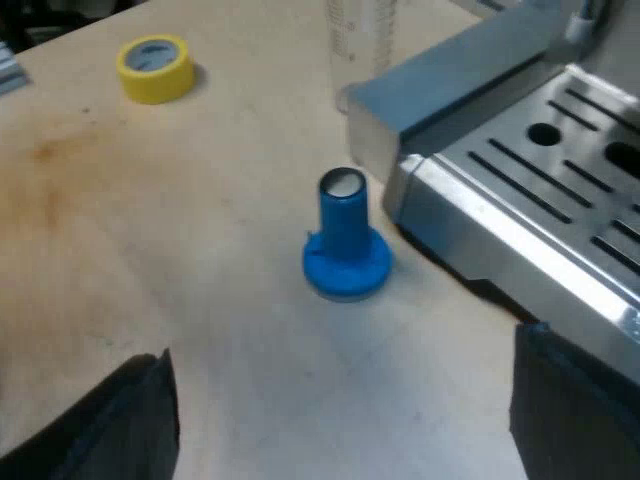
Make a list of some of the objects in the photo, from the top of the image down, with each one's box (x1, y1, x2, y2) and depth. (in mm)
clear plastic cup: [326, 0, 396, 113]; 386 mm
gray metal object: [348, 2, 570, 180]; 376 mm
gray metal object: [350, 32, 640, 383]; 313 mm
yellow tape roll: [117, 35, 194, 104]; 456 mm
gray metal object: [0, 42, 28, 95]; 489 mm
blue plastic tamper: [303, 167, 392, 301]; 332 mm

